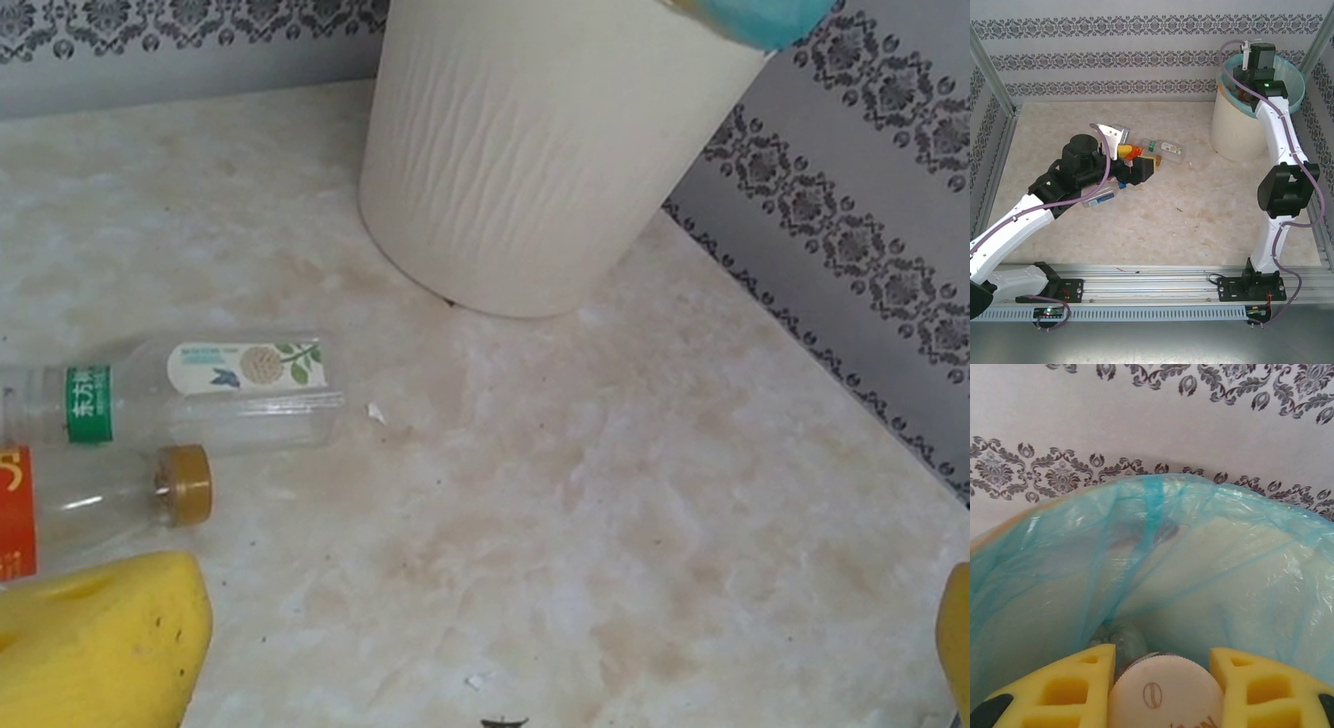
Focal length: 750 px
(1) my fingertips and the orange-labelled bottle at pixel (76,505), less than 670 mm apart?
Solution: Yep
